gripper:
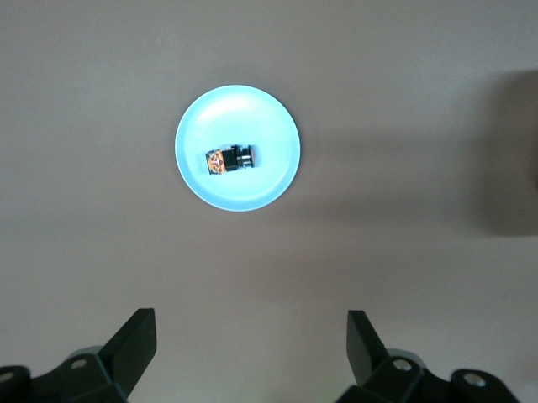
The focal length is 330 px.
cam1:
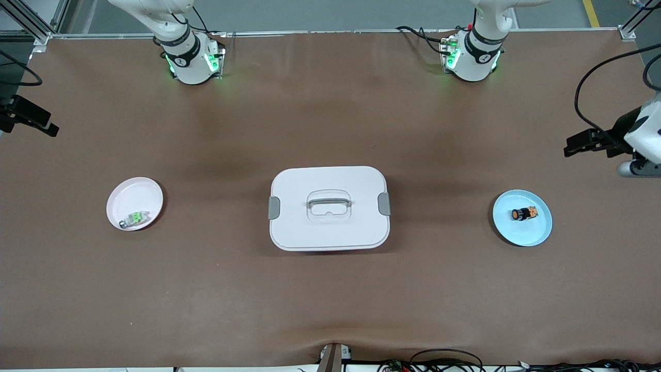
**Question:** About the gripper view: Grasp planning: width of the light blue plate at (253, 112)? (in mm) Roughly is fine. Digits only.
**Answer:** 186

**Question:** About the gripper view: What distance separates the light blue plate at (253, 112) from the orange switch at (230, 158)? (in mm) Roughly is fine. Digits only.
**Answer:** 75

